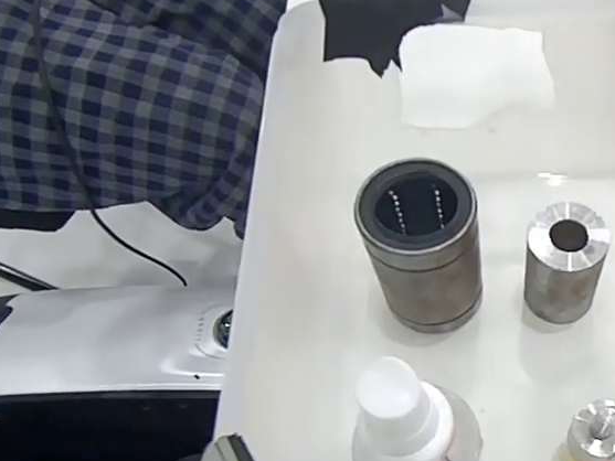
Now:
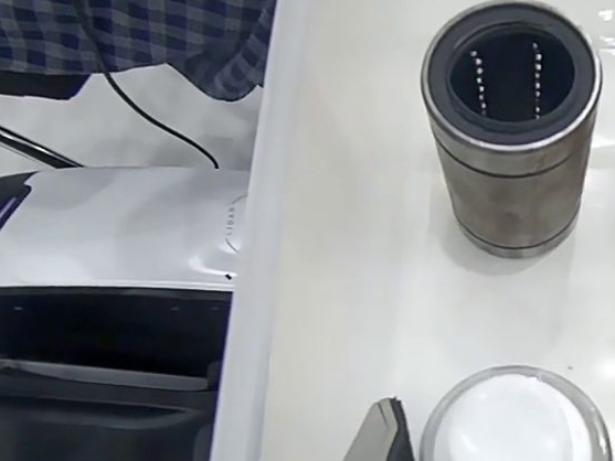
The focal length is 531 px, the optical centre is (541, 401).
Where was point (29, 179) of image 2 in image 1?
[10, 301]
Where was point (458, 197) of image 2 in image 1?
[388, 291]
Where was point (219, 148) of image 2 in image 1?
[187, 269]
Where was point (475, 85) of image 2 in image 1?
[394, 212]
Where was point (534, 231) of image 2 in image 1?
[444, 310]
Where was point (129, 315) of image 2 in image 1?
[101, 418]
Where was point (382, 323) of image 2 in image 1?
[332, 388]
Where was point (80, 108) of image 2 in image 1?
[57, 239]
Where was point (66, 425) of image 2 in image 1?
out of view
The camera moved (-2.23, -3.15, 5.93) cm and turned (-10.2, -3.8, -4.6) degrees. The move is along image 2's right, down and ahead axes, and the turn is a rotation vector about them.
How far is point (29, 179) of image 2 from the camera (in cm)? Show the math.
In image 1: (10, 301)
Lens distortion: too large to triangulate
Estimated depth ≈ 48.7 cm
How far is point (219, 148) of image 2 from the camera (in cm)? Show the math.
In image 1: (187, 269)
Lens distortion: too large to triangulate
Estimated depth ≈ 58.7 cm
